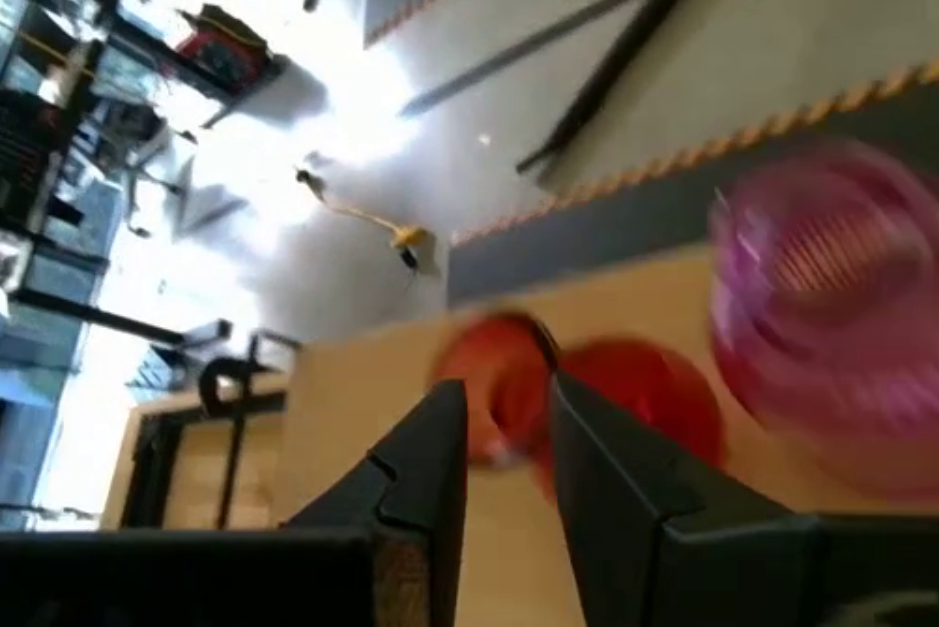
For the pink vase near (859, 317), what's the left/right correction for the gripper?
Right: 64 mm.
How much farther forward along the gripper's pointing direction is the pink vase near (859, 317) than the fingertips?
Roughly 7 mm.
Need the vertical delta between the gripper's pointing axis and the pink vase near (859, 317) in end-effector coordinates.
Up: 14 mm.
